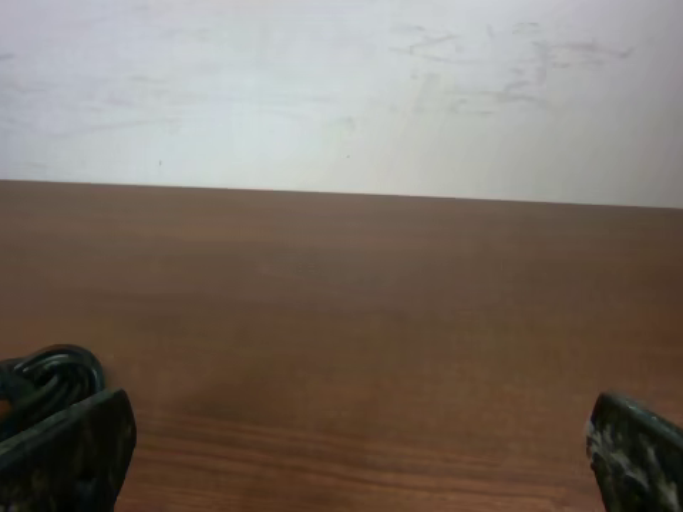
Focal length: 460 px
### Tell me the distance from the camera to pixel <411, 94>. (Unit: m) Format: JSON
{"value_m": 0.560}

### In this picture, how far from the camera is the white wall located at <335, 86>? (Unit: m) Format: JSON
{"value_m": 0.569}

### Where along the depth axis is pixel <78, 327>, counting from the camera? (Unit: m) Format: JSON
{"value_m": 0.398}

### Where along the depth axis is pixel <484, 380>, counting from the camera? (Unit: m) Format: JSON
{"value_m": 0.333}

### How far away from the viewer does pixel <195, 445> sit? (Unit: m) Format: JSON
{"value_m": 0.292}

### What depth would a depth sensor at the camera report for pixel <337, 68>? (Unit: m) Format: JSON
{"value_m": 0.558}

